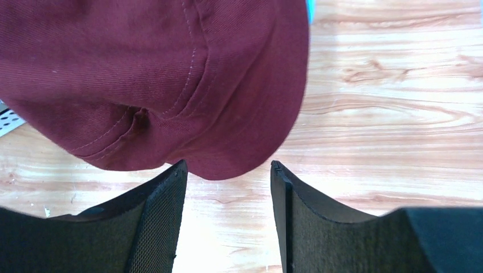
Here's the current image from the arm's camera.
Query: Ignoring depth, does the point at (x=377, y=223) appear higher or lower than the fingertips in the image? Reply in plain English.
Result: The point at (x=377, y=223) is lower in the image.
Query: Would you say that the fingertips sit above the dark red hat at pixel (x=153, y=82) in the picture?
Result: No.
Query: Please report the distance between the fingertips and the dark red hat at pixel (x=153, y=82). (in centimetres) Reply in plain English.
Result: The dark red hat at pixel (x=153, y=82) sits 6.7 cm from the gripper's fingertips.
